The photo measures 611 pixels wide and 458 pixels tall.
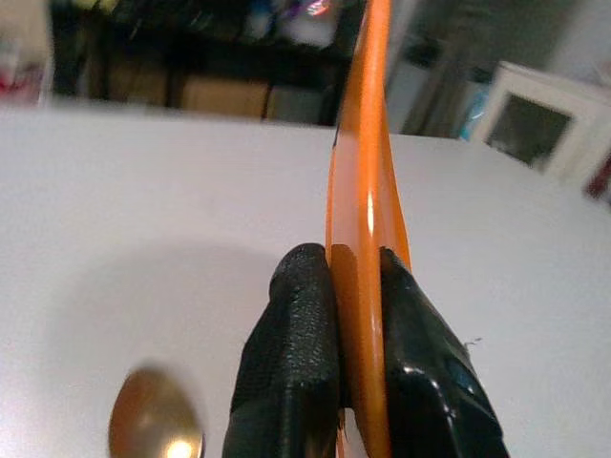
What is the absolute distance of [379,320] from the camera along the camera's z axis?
62mm

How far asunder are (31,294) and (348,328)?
0.865 ft

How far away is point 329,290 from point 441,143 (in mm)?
896

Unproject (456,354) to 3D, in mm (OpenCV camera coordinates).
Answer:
(23, 20, 60)

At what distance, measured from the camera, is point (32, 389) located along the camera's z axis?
0.653ft

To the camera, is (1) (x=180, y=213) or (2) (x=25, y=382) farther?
(1) (x=180, y=213)

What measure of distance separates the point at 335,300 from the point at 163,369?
18.7 cm

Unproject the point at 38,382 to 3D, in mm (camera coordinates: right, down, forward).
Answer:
(-140, 81, 203)

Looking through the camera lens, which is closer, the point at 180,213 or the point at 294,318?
the point at 294,318

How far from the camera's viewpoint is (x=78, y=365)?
0.215 m

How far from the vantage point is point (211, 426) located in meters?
0.204

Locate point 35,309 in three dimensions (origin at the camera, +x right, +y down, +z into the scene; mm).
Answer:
(-170, 51, 243)

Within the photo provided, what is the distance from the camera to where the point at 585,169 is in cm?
98.1

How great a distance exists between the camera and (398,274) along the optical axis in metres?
0.071

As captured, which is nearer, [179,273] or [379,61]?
[379,61]

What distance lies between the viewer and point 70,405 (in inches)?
7.72

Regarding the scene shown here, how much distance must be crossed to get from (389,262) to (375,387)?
0.023 meters

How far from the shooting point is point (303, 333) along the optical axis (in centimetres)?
6.2

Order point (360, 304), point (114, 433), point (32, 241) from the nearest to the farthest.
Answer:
point (360, 304) < point (114, 433) < point (32, 241)

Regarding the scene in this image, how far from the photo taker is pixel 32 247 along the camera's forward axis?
0.950ft

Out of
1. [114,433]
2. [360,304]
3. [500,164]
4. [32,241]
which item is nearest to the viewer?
[360,304]

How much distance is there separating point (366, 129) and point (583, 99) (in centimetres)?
116.7
